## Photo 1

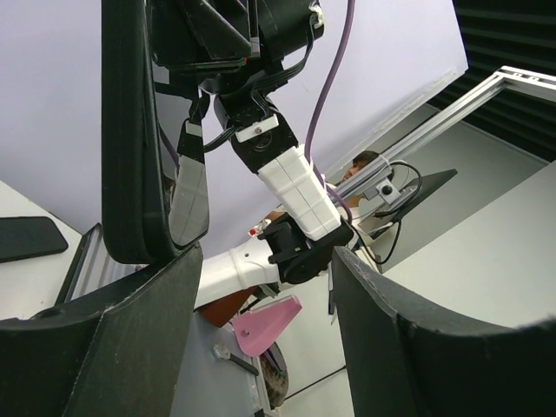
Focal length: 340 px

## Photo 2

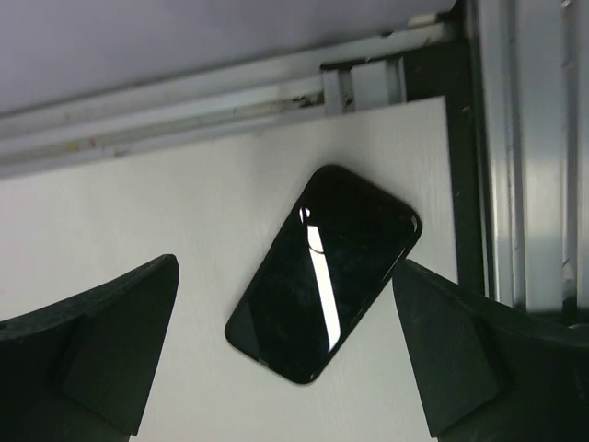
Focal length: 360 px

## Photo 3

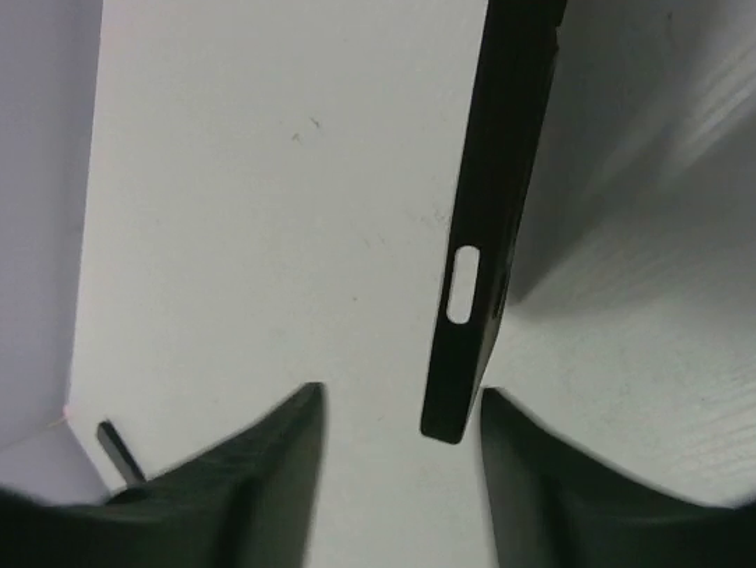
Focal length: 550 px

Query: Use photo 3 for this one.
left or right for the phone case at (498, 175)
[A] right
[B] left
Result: [A]
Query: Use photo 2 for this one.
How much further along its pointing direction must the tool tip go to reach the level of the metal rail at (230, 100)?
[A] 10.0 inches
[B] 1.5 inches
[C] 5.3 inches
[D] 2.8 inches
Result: [C]
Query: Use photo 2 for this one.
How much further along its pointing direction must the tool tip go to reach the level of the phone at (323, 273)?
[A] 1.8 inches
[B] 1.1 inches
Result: [A]
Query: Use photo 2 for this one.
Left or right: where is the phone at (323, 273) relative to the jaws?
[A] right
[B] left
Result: [A]
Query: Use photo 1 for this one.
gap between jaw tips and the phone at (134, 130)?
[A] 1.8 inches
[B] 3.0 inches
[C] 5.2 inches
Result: [B]
